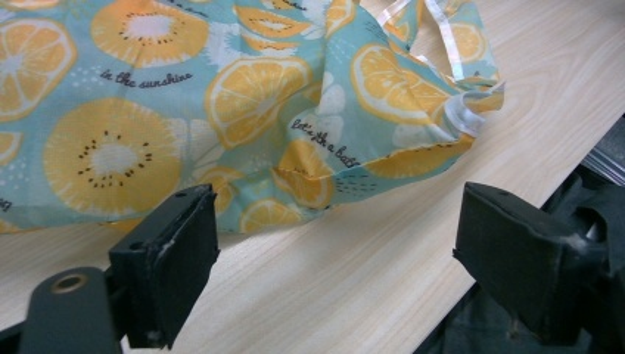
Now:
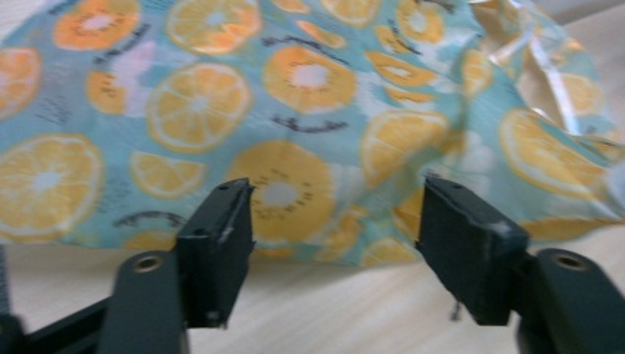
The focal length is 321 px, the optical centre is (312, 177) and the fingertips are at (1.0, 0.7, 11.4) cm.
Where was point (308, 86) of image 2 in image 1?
[148, 37]
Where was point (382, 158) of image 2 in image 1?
[231, 108]
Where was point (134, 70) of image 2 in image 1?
out of view
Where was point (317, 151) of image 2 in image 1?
[155, 106]
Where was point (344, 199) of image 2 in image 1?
[191, 157]
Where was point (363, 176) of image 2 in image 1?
[211, 130]
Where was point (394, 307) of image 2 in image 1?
[285, 272]
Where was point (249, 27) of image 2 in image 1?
out of view
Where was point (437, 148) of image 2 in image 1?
[307, 97]
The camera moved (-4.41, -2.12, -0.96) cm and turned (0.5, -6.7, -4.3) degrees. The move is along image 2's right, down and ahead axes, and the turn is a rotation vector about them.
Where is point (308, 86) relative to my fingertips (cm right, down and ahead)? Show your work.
Same point in image 1: (148, 37)
Lens distortion: small
Without the rotation = (148, 37) rotated by (-0.5, 6.7, 4.3) degrees = (203, 37)
Disparity in x = 203 - 308 = -105 px
Pixels from centre = 203 - 312 = -109 px
Depth = (focal length × move right - pixels from centre × move ahead) / disparity = (321 × (-4.41) - (-109) × (-0.96)) / (-105) = (-1415.61 - 104.64) / (-105) = -1520.25 / (-105) = 14.5 cm
Right of the camera = (x - centre x) × depth / focal length = (308 - 312) × 14.5 / 321 = -0.2 cm
Down from the camera = (y - centre y) × depth / focal length = (86 - 177) × 14.5 / 321 = -4.1 cm
Offset = (right, down, depth) - fingertips = (-0.2, -4.1, 14.5) - (1.0, 0.7, 11.4) = (-1.2, -4.8, 3.1) cm
Between the fingers? no
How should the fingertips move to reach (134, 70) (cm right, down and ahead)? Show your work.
Same point in image 1: out of view, so can't triangulate
Estimated depth ≈ 15.9 cm
Right of the camera = (x - centre x) × depth / focal length = (134 - 312) × 15.9 / 321 = -8.8 cm
Down from the camera = (y - centre y) × depth / focal length = (70 - 177) × 15.9 / 321 = -5.3 cm
Offset = (right, down, depth) - fingertips = (-8.8, -5.3, 15.9) - (1.0, 0.7, 11.4) = (-9.8, -6.0, 4.5) cm
Between the fingers? no
